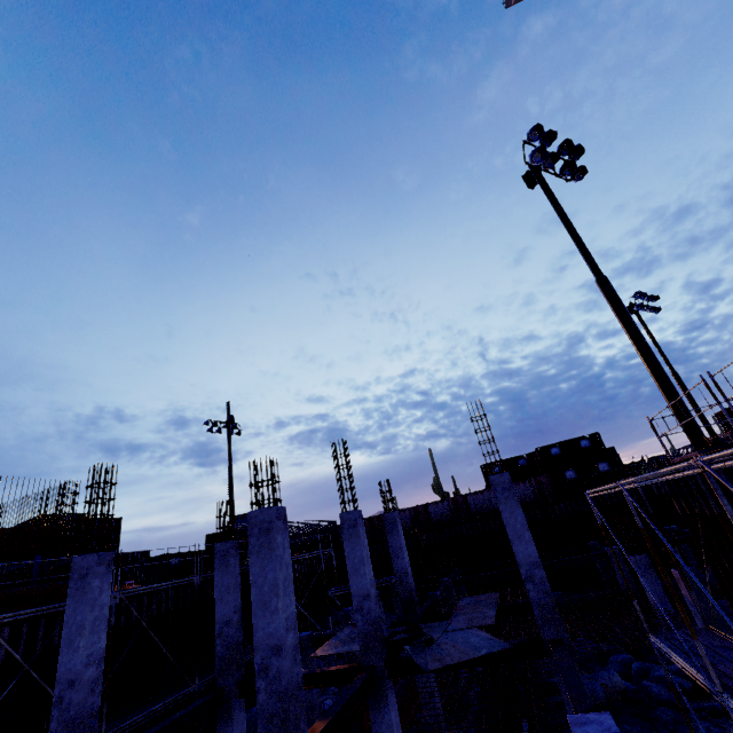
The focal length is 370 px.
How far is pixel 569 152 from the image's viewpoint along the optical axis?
44.8 ft

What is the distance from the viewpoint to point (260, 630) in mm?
6902

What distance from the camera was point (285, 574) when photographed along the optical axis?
7.45 metres

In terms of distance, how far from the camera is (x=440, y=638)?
11.4 meters

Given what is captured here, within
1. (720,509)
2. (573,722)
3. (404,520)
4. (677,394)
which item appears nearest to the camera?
(573,722)

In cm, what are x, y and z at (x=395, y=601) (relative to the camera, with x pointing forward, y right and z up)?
(2847, 227, -1828)

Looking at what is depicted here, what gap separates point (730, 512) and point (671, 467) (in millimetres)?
1151

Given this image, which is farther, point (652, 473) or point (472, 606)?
point (472, 606)

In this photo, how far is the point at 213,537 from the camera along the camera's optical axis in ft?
89.8

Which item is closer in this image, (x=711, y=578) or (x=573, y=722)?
(x=573, y=722)

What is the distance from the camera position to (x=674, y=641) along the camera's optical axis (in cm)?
966

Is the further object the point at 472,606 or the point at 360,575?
the point at 472,606

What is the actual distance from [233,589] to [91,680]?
4.96 m

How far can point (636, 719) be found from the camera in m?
11.9

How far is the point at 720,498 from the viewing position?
4.86 m

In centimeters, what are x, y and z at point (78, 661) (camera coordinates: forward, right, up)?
(792, -622, -637)

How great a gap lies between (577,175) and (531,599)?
47.7 ft

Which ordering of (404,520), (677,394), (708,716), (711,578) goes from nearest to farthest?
(677,394) → (708,716) → (711,578) → (404,520)

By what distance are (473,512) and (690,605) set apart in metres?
23.5

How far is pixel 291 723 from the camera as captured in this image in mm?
6277

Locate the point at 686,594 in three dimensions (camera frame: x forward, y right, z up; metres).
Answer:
(12.57, 10.98, -7.84)

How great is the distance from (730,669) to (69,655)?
14204 mm

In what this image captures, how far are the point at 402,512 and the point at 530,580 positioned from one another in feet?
95.3
